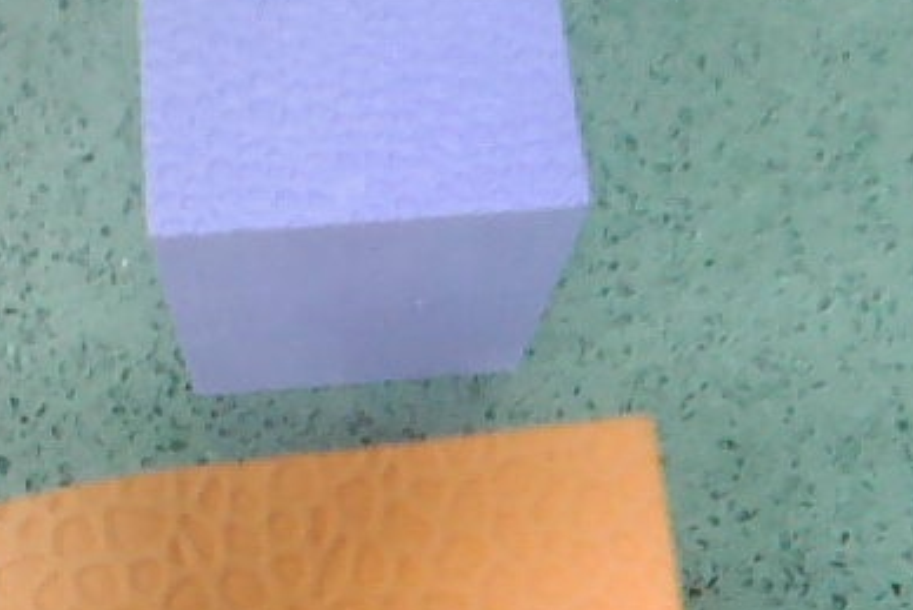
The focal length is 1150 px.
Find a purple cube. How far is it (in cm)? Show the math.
Location: (370, 191)
Edges: (147, 171), (582, 154)
Apparent span = sqrt((582 - 147)^2 + (171 - 154)^2) = 435 px
Real span ≈ 5.9 cm
Depth = focal length * real span / apparent span = 1150 * 5.9 / 435 = 15.6 cm
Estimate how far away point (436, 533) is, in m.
0.10
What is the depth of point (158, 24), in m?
0.16
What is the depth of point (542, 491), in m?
0.10
